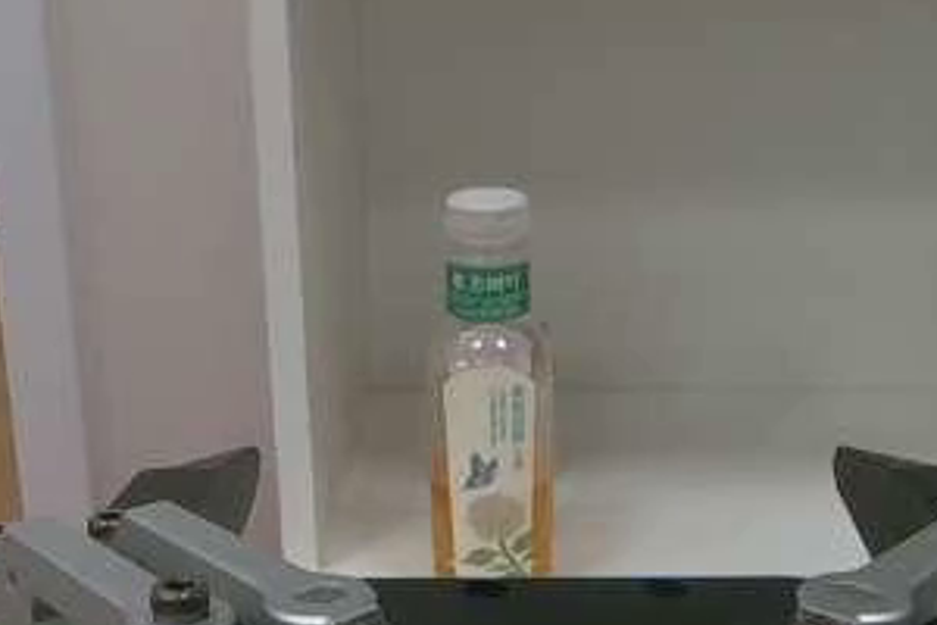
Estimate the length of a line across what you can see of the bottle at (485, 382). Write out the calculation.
Real span: about 5.7 cm
Endpoints: (432, 382), (551, 382)
Span in pixels = 551 - 432 = 119 px
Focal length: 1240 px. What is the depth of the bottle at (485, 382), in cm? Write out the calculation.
Depth = focal length * real span / span in pixels = 1240 * 5.7 / 119 = 59.4 cm
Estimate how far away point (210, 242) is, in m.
0.862
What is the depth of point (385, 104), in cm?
82.1
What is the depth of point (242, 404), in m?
0.893
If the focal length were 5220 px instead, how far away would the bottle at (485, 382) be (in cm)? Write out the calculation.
Depth = focal length * real span / span in pixels = 5220 * 5.7 / 119 = 250.0 cm
